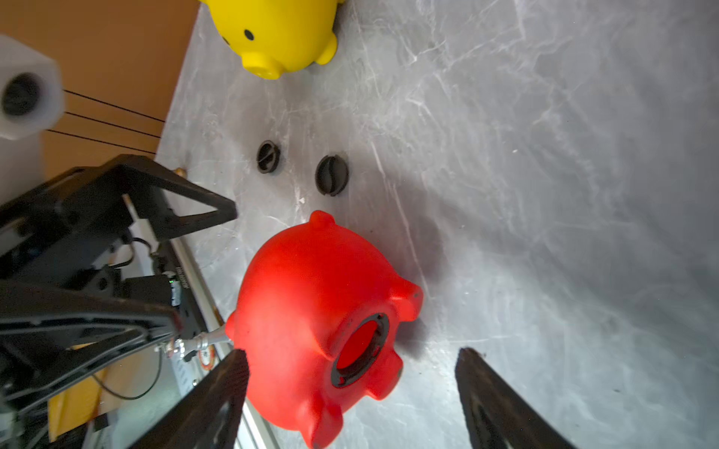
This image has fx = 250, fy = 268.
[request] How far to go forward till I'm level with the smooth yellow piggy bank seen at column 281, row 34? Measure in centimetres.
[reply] About 17.0cm.
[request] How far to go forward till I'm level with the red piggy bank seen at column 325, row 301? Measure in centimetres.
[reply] About 3.3cm.
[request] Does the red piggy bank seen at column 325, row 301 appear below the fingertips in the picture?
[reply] No.
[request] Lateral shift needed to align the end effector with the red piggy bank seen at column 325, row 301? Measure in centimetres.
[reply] 1.4cm left.
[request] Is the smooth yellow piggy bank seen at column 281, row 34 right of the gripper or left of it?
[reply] Left.
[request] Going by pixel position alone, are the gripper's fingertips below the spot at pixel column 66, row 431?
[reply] No.
